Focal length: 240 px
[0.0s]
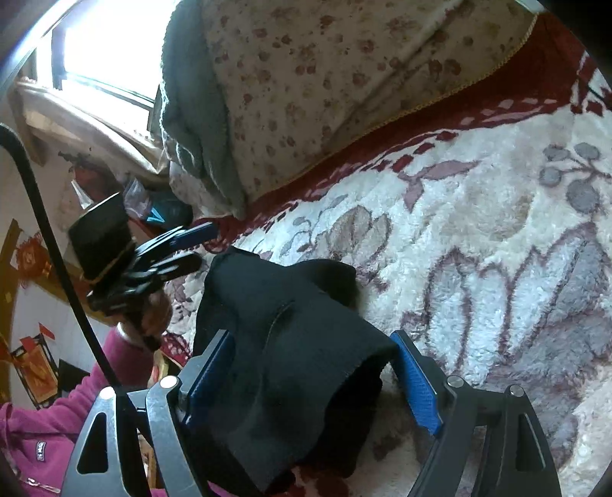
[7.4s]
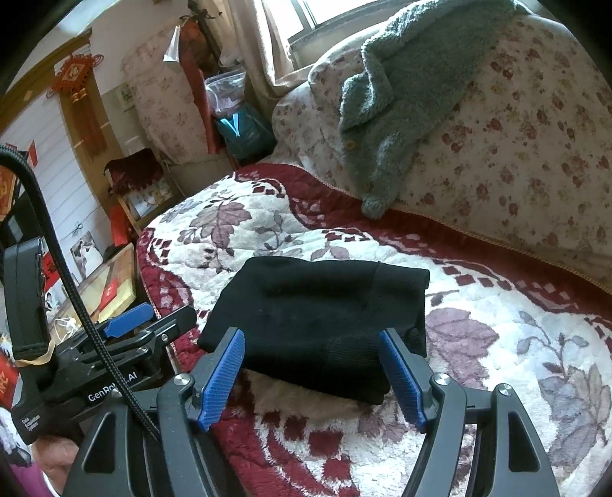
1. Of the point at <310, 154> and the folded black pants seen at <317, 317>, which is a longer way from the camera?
point at <310, 154>
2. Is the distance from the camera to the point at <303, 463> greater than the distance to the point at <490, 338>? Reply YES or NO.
NO.
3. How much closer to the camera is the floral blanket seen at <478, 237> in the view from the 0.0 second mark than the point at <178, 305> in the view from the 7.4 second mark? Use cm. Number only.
30.5
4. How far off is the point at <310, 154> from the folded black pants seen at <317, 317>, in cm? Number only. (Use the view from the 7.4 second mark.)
56.7
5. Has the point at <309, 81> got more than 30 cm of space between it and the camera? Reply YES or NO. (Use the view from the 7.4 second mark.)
YES.
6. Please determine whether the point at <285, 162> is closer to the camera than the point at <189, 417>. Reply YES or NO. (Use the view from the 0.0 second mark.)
NO.
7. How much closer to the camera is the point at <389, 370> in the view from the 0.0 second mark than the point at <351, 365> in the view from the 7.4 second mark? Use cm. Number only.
4.2
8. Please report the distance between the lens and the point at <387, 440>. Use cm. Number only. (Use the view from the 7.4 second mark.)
15.1
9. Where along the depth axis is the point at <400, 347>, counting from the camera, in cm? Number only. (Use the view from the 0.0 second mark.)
9.8
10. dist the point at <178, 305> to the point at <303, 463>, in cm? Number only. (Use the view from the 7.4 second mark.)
37.8
